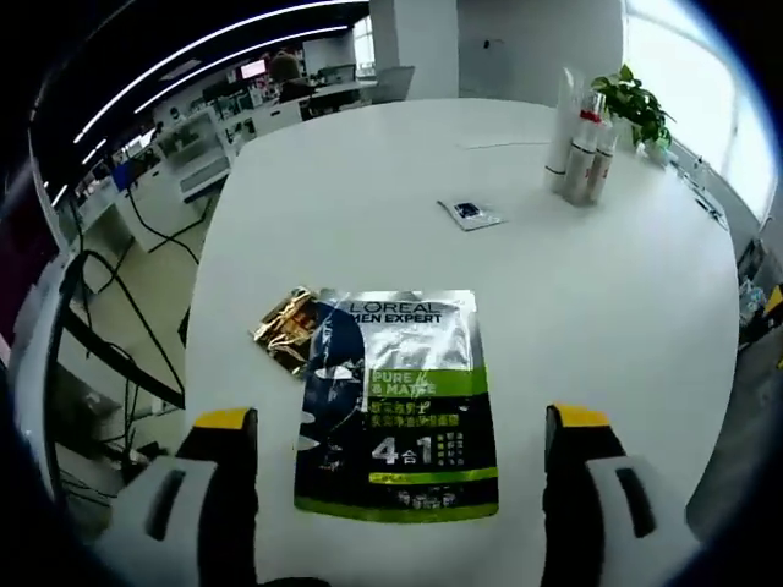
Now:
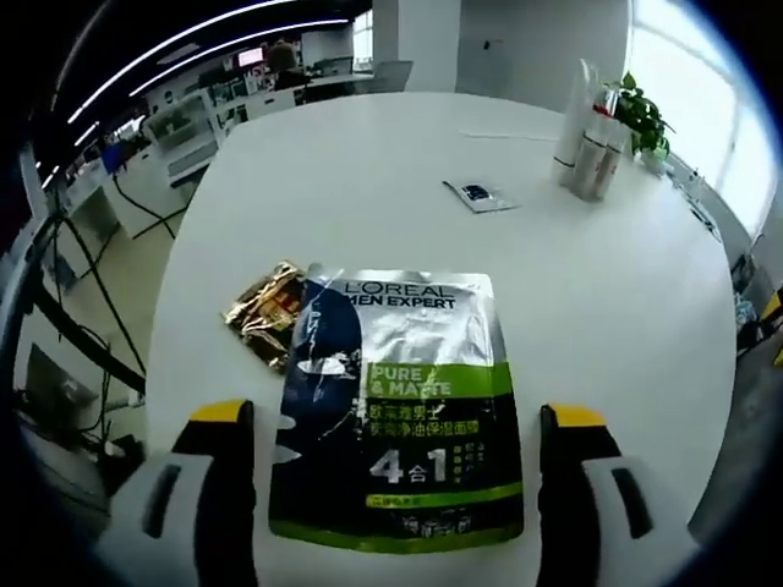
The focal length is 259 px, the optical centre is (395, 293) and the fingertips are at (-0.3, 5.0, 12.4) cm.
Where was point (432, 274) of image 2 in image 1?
[423, 292]
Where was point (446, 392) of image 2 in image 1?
[432, 391]
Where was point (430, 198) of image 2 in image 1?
[424, 218]
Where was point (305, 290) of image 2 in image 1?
[318, 311]
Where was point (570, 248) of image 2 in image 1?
[560, 256]
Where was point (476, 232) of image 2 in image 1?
[467, 249]
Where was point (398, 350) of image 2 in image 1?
[393, 358]
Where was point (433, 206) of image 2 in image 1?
[427, 226]
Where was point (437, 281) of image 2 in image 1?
[427, 299]
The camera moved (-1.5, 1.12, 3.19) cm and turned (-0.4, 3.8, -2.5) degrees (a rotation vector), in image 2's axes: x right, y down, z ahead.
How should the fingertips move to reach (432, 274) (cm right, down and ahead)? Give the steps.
Same point in image 1: (423, 292)
Lens distortion: small
Corrected for the turn = (423, 292) rotated by (0.4, -3.8, 2.5) degrees = (406, 291)
Parallax in x = 406 - 432 = -26 px
Pixels from centre = 406 - 395 = 11 px
Depth = (focal length × move right - pixels from centre × move ahead) / parallax = (259 × (-1.5) - 11 × 3.19) / (-26) = (-388.5 - 35.09) / (-26) = -423.59 / (-26) = 16.3 cm
Right of the camera = (x - centre x) × depth / focal length = (432 - 395) × 16.3 / 259 = 2.3 cm
Down from the camera = (y - centre y) × depth / focal length = (274 - 293) × 16.3 / 259 = -1.2 cm
Offset = (right, down, depth) - fingertips = (2.3, -1.2, 16.3) - (-0.3, 5.0, 12.4) = (2.6, -6.2, 3.9) cm
Would closing now pinch that exact spot? no
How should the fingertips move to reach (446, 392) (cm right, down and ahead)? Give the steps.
Same point in image 1: (432, 391)
Lens distortion: small
Corrected for the turn = (432, 391) rotated by (0.4, -3.8, 2.5) degrees = (410, 389)
Parallax in x = 410 - 446 = -36 px
Pixels from centre = 410 - 395 = 15 px
Depth = (focal length × move right - pixels from centre × move ahead) / parallax = (259 × (-1.5) - 15 × 3.19) / (-36) = (-388.5 - 47.85) / (-36) = -436.35 / (-36) = 12.1 cm
Right of the camera ≈ 2.5 cm
Down from the camera ≈ 4.9 cm
Offset = (right, down, depth) - fingertips = (2.5, 4.9, 12.1) - (-0.3, 5.0, 12.4) = (2.8, -0.1, -0.3) cm
Would closing now pinch that exact spot? maybe
